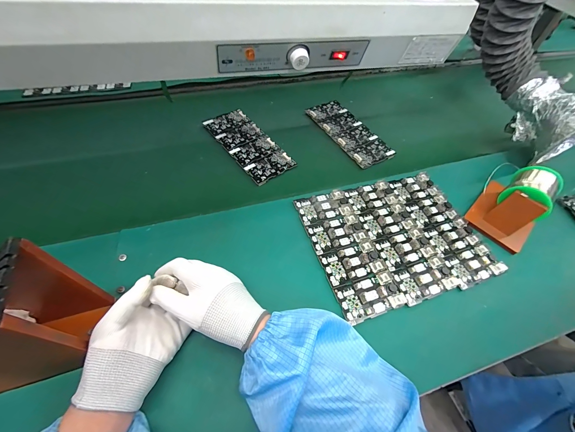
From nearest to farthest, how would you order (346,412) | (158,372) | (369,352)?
(346,412) < (158,372) < (369,352)

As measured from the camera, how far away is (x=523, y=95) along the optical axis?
21.69 inches

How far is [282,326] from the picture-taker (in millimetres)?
298

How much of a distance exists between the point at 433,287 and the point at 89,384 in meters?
0.45

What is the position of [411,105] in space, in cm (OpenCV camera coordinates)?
(33.6, -29.8, 72.2)

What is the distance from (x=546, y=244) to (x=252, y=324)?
0.53 meters

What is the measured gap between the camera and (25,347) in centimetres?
24.0

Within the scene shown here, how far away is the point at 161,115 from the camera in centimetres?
62.1

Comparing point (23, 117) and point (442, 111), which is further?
point (442, 111)

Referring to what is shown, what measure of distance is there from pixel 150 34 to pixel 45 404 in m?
0.46

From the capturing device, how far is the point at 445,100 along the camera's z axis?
749 mm

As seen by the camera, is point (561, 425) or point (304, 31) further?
point (561, 425)

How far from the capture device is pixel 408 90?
0.77 m

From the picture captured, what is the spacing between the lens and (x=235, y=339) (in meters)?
0.29

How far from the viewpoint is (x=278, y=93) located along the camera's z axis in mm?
715

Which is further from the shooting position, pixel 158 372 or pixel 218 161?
pixel 218 161

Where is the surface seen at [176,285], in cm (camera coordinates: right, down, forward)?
(-13.9, 8.7, 33.4)

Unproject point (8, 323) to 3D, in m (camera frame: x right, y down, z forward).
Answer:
(-0.208, 0.080, 0.198)

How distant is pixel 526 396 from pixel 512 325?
0.35 metres

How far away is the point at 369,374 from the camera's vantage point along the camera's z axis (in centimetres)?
31.5

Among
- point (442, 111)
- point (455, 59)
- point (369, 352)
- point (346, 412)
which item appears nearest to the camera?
point (346, 412)

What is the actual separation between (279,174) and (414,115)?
1.379 feet

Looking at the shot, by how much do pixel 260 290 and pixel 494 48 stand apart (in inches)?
25.67
